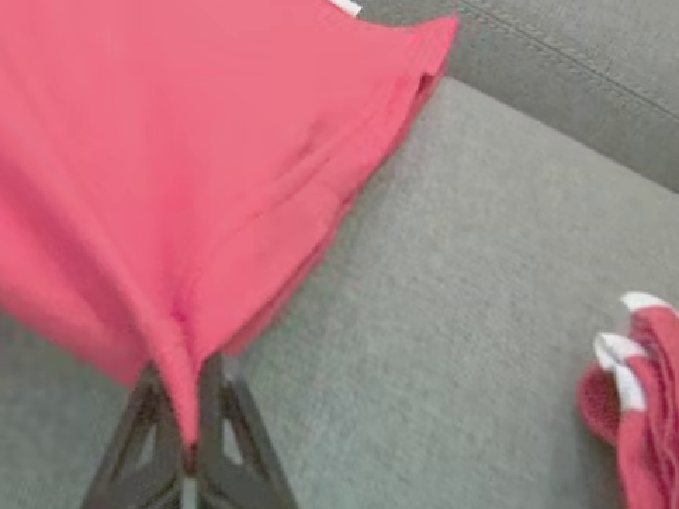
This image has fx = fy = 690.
<question>What's the range from the camera to the spot at pixel (x=603, y=87)?</question>
<answer>The spot at pixel (x=603, y=87) sits 45.5 centimetres from the camera.</answer>
<question>hey which is further back, the spot at pixel (x=548, y=94) or the spot at pixel (x=131, y=505)</question>
<answer>Of the spot at pixel (x=548, y=94) and the spot at pixel (x=131, y=505), the camera is farther from the spot at pixel (x=548, y=94).</answer>
<question>Find the distance between the spot at pixel (x=502, y=189) and the camera.</question>
<answer>The camera's distance to the spot at pixel (x=502, y=189) comes out to 28.7 centimetres.</answer>
<question>The spot at pixel (x=204, y=153) is it farther from camera than the spot at pixel (x=429, y=295)? (yes/no)</question>
<answer>No.</answer>
<question>What's the camera's distance to the spot at pixel (x=279, y=191)?</question>
<answer>Seen from the camera, the spot at pixel (x=279, y=191) lies at a depth of 17.1 centimetres.</answer>
<question>What's the as-the-crow-flies distance from the spot at pixel (x=131, y=505) to the spot at pixel (x=548, y=94)?</question>
<answer>The segment joining the spot at pixel (x=131, y=505) and the spot at pixel (x=548, y=94) has a length of 42.4 centimetres.</answer>
